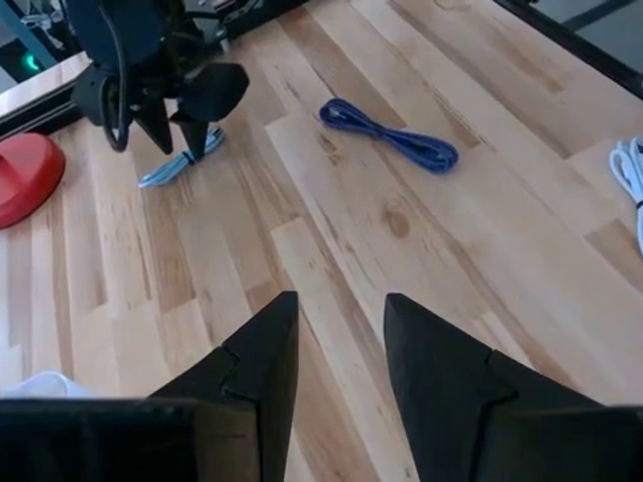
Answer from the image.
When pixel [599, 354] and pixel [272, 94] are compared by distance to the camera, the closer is pixel [599, 354].
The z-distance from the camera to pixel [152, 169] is 531 millimeters.
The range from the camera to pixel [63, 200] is 543 millimeters.
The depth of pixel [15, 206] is 529 millimeters.
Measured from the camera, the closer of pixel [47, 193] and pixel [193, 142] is pixel [193, 142].
